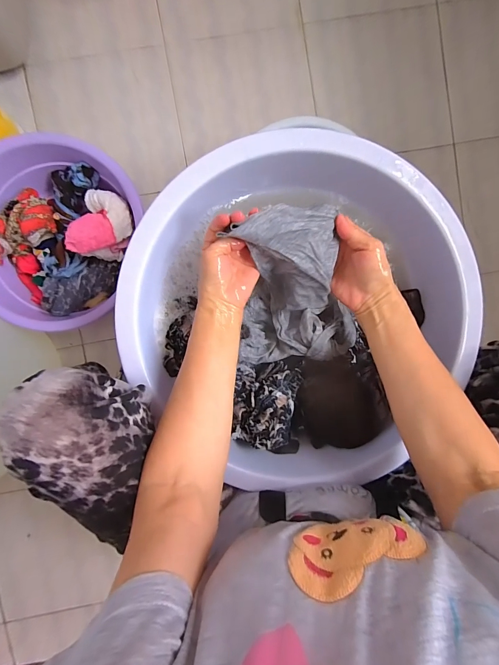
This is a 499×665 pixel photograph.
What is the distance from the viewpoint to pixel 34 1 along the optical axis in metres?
0.662

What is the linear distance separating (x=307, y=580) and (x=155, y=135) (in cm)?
79.1

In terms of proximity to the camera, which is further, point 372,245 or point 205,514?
point 372,245

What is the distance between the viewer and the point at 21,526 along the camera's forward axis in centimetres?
72.7

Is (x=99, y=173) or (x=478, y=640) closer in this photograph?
(x=478, y=640)

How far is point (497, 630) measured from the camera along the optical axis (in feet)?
0.575

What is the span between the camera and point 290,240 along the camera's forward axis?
1.118 ft

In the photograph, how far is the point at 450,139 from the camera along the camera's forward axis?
73.3cm

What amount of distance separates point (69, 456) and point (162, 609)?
0.136 metres

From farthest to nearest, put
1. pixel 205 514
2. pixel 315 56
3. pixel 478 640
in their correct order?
pixel 315 56 → pixel 205 514 → pixel 478 640

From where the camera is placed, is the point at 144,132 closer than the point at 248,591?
No

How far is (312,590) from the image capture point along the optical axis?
0.671 ft

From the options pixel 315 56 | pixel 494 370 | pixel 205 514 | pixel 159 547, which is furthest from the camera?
pixel 315 56

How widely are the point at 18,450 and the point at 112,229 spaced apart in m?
0.423

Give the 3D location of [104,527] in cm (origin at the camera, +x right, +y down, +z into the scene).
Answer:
(-13.6, 18.4, 30.2)

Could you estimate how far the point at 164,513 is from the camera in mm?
266

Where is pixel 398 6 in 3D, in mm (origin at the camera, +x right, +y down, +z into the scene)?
(330, -725, 713)

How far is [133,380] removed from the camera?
38.4 centimetres

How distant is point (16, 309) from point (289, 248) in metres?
0.550

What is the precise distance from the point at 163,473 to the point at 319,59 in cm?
86.4

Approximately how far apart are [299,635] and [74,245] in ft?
1.976

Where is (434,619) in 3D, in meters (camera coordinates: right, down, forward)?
(0.101, 0.157, 0.175)

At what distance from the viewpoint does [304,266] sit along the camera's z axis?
1.134 ft
